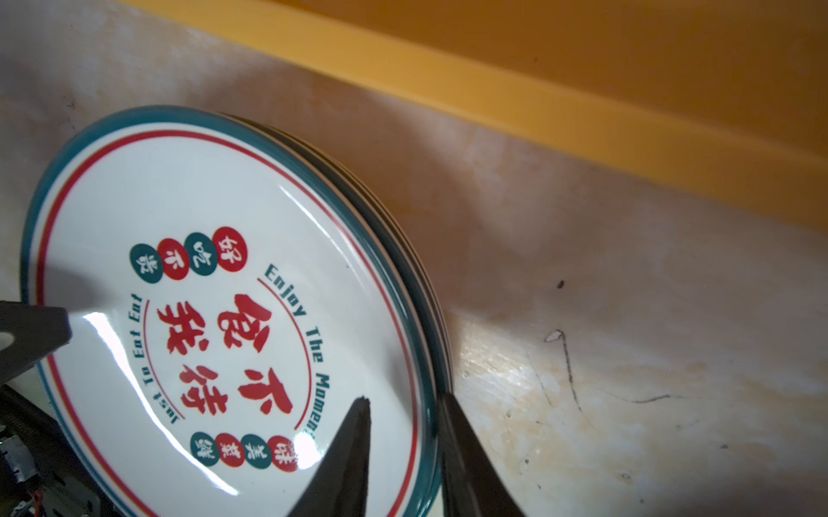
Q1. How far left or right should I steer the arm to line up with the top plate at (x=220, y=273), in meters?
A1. About 0.076 m left.

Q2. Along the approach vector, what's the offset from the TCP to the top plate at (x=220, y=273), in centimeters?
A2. 4.4 cm ahead.

